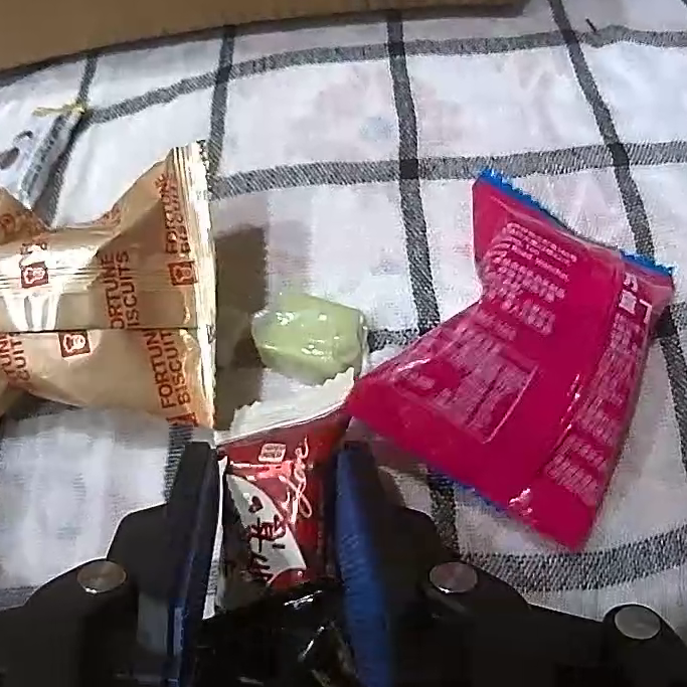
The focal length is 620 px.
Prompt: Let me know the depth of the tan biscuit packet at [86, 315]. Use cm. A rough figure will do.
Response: 13 cm

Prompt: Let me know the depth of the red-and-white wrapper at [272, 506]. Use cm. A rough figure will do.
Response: 11 cm

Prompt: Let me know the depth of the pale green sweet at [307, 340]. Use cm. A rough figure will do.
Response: 14 cm

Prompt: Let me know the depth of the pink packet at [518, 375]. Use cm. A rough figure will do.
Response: 11 cm

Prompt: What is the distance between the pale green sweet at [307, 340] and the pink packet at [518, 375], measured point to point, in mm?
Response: 50 mm

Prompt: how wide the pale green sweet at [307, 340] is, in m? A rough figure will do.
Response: 0.02 m

